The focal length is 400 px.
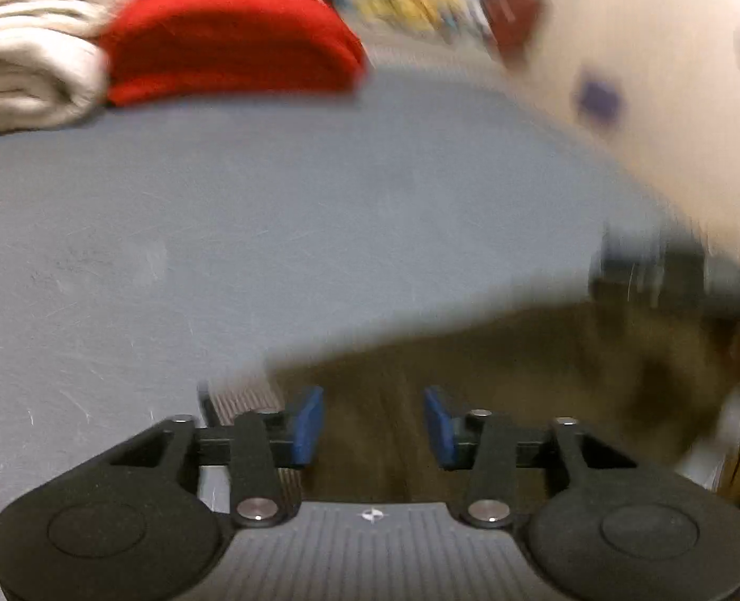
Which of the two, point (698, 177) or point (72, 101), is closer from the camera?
point (72, 101)

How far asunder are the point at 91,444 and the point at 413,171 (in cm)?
60.0

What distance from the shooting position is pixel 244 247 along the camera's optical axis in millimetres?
418

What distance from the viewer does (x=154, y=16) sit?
0.52 m

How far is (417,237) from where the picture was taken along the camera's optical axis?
503 millimetres

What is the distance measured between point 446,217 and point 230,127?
0.44 metres

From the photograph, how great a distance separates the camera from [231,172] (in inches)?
21.17

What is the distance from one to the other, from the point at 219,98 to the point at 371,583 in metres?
0.94

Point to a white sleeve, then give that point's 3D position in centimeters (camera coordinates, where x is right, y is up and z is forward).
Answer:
(666, 78), at (121.5, 91.7, 107.1)

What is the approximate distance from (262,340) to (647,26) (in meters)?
1.91

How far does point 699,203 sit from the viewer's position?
3.600 ft

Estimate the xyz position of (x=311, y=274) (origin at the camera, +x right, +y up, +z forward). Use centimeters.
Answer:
(-6.2, 2.7, 40.8)

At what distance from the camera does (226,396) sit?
288 mm

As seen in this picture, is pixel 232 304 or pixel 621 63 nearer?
pixel 232 304

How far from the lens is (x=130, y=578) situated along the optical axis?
0.129 feet

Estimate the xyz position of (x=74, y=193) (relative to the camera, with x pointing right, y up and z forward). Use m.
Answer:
(-0.429, 0.154, 0.435)

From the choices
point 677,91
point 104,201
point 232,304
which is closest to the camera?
point 232,304

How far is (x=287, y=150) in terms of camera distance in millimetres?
624
